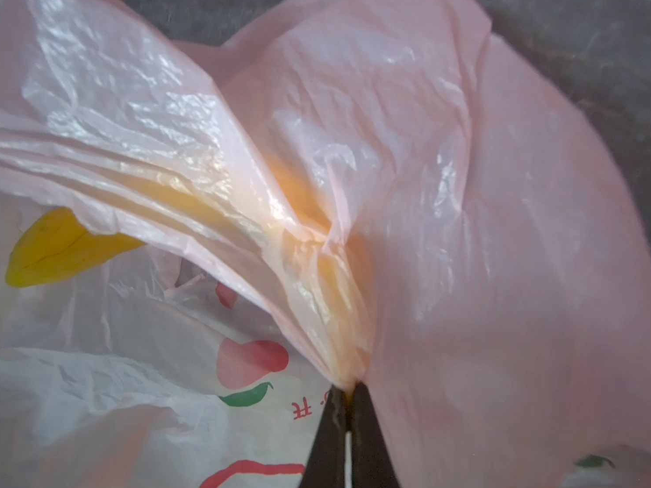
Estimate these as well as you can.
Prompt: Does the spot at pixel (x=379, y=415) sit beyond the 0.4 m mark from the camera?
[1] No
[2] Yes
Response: 1

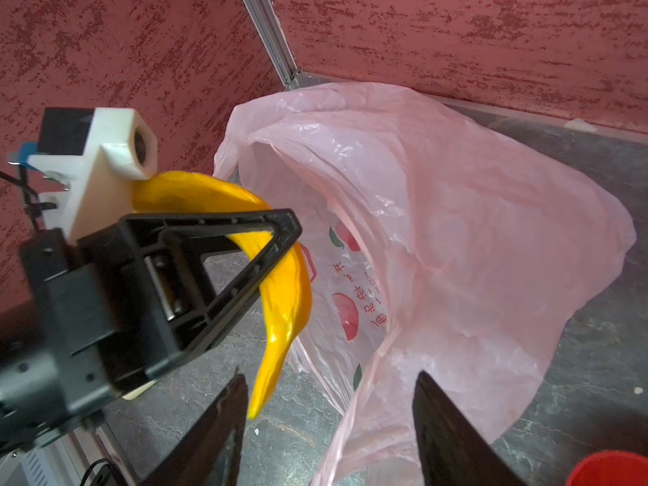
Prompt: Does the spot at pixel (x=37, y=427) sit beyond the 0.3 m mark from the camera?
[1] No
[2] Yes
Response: 1

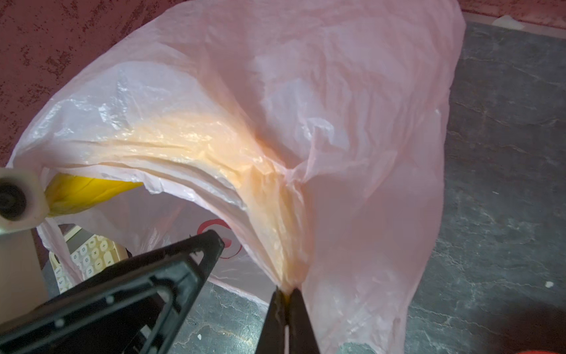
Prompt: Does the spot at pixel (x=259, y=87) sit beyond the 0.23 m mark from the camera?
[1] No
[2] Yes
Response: 1

